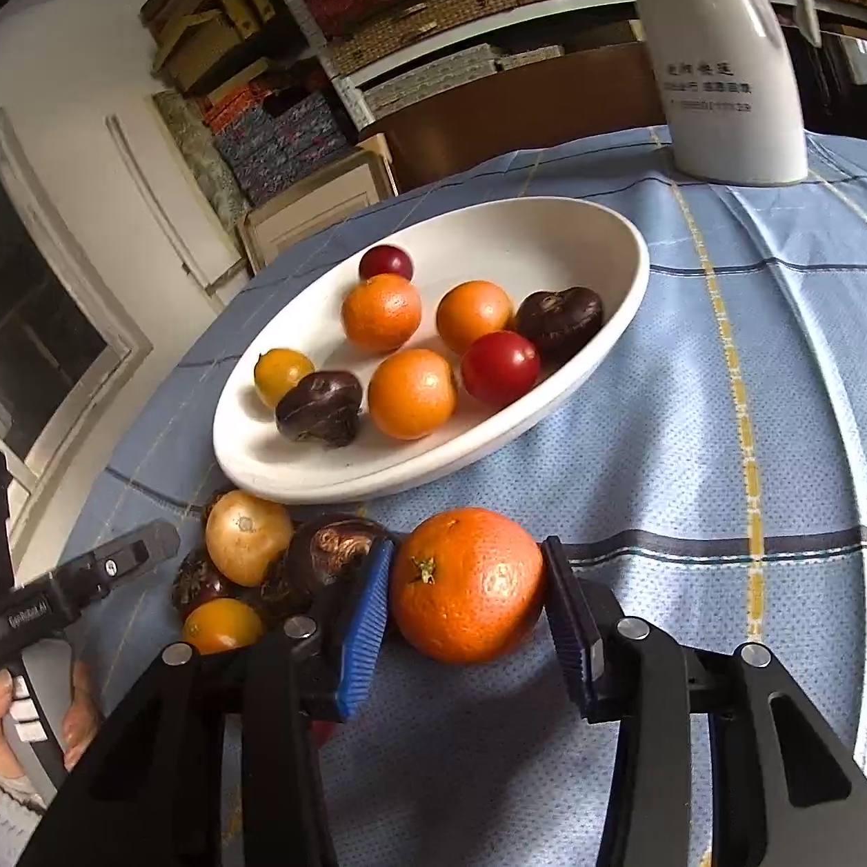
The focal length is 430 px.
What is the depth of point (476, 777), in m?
0.093
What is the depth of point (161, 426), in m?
0.367
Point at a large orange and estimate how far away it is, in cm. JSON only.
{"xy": [467, 581], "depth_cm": 10.1}
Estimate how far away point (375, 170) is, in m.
1.025
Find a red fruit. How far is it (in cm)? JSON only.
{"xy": [501, 367], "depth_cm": 15.6}
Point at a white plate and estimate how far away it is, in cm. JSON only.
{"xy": [528, 245], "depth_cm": 26.3}
